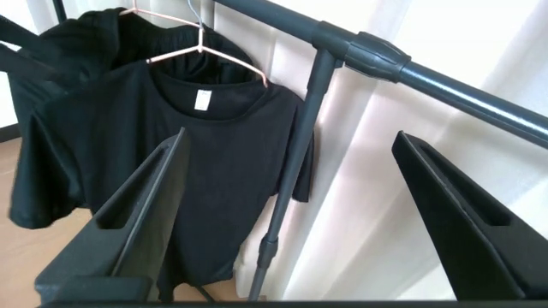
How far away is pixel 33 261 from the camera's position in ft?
3.65

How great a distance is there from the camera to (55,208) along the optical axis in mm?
445

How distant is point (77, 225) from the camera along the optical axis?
1.27 m

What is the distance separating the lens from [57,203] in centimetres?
44.7

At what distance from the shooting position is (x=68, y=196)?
0.45 m

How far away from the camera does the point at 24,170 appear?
39.7cm
